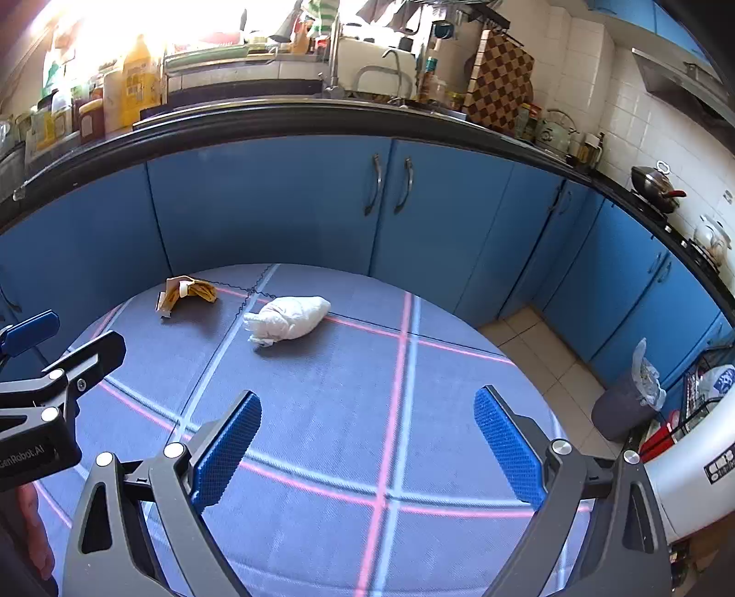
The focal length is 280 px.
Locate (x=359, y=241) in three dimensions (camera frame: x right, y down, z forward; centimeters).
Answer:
(-1.4, -13.1, 51.5)

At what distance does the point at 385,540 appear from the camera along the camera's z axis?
145mm

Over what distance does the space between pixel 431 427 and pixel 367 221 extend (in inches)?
15.02

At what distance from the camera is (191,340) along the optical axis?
235 mm

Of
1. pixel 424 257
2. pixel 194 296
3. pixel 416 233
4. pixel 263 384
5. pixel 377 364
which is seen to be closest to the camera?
pixel 263 384

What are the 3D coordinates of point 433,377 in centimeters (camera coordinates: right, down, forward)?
(6.1, 6.0, 24.9)

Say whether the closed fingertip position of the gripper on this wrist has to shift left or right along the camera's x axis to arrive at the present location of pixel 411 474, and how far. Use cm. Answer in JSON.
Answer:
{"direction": "right", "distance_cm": 3.2}

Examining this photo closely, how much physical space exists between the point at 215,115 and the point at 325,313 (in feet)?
0.948

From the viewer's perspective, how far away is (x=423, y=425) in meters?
0.214

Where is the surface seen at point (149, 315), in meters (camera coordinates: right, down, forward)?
(-0.240, 0.003, 0.243)

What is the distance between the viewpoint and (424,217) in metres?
0.550

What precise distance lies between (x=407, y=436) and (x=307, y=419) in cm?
7.9

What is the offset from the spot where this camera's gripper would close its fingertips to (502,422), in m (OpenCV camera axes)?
(0.047, 0.003, -0.043)

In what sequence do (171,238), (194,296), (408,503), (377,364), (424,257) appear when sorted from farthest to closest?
1. (424,257)
2. (171,238)
3. (194,296)
4. (377,364)
5. (408,503)

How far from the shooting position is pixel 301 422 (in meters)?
0.202

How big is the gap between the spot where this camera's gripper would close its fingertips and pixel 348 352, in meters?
0.129

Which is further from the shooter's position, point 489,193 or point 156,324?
point 489,193

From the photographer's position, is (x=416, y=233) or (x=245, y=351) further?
(x=416, y=233)

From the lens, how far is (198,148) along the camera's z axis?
10.43 inches

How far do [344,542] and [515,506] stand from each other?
13.7cm

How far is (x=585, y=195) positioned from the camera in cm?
86.5

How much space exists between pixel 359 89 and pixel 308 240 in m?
0.594

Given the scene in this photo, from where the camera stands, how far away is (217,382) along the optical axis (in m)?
0.211

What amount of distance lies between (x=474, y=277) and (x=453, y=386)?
26.13 inches

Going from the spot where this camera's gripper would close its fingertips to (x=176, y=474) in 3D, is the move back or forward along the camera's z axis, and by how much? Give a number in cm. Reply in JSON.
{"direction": "back", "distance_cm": 7.4}

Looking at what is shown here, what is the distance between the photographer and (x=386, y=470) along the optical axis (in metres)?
0.184

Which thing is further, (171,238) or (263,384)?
(171,238)
